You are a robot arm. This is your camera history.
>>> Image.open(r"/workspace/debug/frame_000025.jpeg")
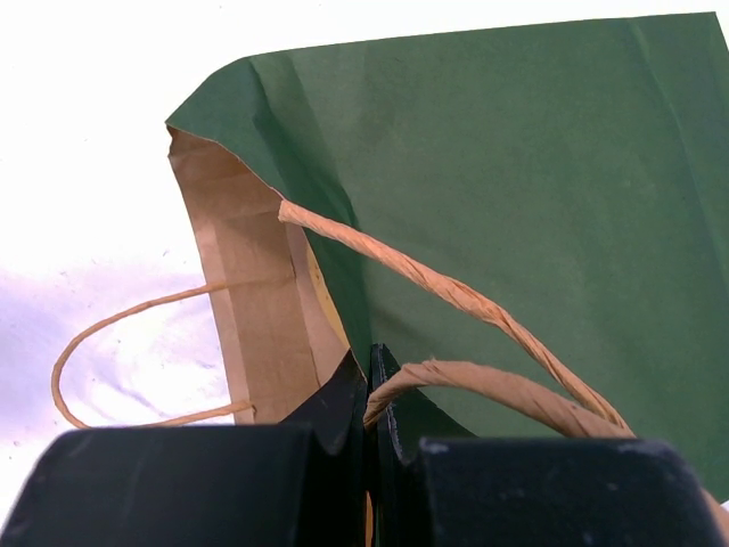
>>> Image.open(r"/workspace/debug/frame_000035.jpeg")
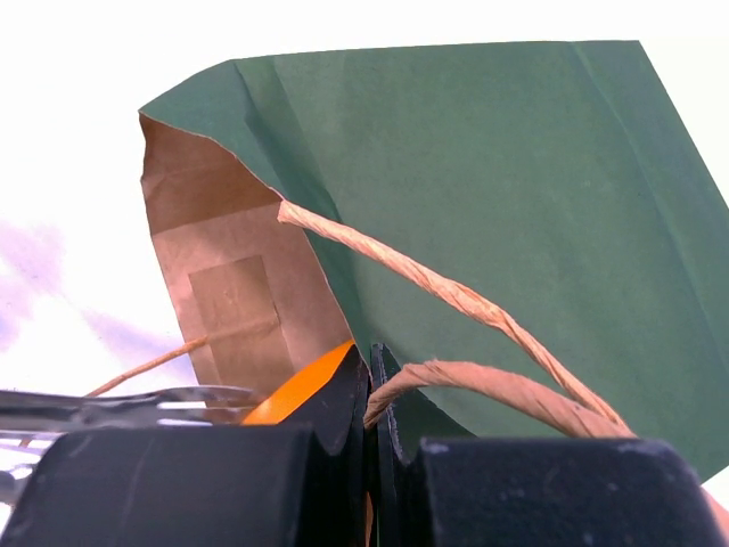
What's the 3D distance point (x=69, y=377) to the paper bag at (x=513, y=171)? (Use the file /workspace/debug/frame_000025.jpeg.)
0.322 m
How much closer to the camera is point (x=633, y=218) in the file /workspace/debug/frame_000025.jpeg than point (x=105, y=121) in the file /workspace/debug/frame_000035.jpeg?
0.047 m
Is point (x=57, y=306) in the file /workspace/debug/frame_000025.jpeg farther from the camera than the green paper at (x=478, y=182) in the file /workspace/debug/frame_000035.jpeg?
yes
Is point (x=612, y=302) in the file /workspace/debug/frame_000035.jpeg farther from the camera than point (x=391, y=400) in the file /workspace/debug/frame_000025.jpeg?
yes
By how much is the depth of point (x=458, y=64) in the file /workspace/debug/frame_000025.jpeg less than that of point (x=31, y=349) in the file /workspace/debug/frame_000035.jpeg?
0.052 m
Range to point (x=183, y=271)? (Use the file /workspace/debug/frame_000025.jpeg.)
0.308 m
